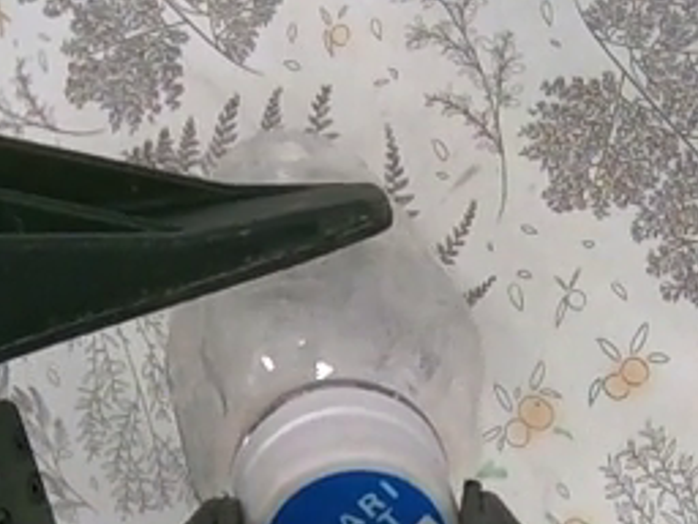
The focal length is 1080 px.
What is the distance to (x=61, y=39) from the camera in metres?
0.451

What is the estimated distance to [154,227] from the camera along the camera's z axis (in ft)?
0.544

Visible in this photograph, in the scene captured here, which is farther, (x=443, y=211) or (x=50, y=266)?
(x=443, y=211)

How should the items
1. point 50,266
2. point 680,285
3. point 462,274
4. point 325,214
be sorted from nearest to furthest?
point 50,266 → point 325,214 → point 680,285 → point 462,274

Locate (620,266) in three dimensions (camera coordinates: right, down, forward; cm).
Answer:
(9.2, 0.2, 36.6)

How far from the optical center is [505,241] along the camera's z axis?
380mm

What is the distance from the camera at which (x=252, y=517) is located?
134 mm

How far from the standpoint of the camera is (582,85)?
37.5cm

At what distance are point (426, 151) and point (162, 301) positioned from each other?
0.244m

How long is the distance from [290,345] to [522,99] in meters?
0.238

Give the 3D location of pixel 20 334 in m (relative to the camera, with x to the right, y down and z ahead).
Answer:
(-0.045, 0.010, 0.147)

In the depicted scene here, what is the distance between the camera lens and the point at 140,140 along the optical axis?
0.434 metres

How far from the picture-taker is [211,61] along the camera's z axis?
426mm

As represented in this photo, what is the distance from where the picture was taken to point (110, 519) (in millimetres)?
427

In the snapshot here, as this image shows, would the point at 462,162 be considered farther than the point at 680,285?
Yes

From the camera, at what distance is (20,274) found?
14.7cm

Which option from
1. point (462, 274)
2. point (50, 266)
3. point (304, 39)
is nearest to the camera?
point (50, 266)

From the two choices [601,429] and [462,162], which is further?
[462,162]

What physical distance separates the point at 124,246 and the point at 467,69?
0.834 feet

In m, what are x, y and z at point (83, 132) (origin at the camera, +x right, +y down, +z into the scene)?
(-0.108, -0.052, 0.444)

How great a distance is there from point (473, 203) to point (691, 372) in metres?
0.096

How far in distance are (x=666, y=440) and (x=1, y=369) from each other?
0.271 metres

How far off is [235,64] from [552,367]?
0.549 feet
